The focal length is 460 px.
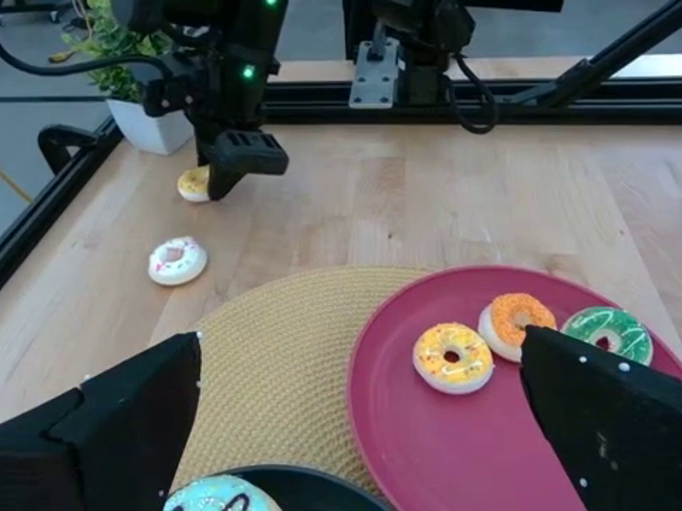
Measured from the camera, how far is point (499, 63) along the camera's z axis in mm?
632

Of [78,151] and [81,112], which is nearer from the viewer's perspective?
[78,151]

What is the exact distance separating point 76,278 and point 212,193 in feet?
0.47

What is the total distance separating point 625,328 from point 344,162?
30.4 cm

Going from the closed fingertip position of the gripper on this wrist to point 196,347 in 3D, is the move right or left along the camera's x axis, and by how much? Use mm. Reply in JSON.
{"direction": "left", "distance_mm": 36}

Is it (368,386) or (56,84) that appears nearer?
(368,386)

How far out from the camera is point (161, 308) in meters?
0.36

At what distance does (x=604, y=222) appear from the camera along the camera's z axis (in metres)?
0.41

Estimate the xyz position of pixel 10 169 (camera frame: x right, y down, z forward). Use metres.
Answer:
(-1.622, -0.422, 2.154)

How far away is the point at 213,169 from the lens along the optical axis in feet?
1.33

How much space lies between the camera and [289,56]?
9.140 ft

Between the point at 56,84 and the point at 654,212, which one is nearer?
the point at 654,212

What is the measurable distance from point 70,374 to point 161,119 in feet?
0.93

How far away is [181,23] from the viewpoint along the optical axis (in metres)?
0.33

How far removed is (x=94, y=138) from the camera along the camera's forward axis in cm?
50.9

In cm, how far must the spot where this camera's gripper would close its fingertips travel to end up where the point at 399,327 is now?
21.6

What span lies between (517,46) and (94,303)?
2.82 m

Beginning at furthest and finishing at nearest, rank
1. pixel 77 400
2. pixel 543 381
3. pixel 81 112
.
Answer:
pixel 81 112 → pixel 543 381 → pixel 77 400

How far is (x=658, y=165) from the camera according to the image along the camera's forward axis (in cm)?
46.3

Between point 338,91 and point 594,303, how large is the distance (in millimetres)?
389

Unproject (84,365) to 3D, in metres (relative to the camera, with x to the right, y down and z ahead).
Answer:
(-0.189, 0.081, 0.327)

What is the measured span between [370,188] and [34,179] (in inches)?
87.13

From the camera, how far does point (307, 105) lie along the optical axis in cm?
55.1

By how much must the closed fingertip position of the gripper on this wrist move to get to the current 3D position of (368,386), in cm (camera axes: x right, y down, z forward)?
(1.3, 6.2, 18.0)

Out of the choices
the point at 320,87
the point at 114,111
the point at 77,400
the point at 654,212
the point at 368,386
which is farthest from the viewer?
the point at 320,87

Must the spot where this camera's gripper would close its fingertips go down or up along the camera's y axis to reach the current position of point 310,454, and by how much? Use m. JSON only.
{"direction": "down", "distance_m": 0.099}

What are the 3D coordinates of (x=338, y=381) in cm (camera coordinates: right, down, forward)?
(-0.2, 8.4, 30.8)
